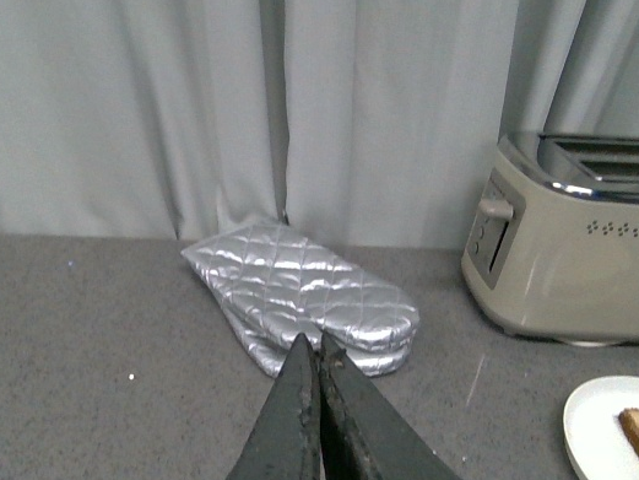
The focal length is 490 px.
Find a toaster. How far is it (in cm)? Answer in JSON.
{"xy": [558, 253], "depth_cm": 46.7}
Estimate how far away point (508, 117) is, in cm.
60.7
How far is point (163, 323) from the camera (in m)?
0.543
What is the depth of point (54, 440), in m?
0.411
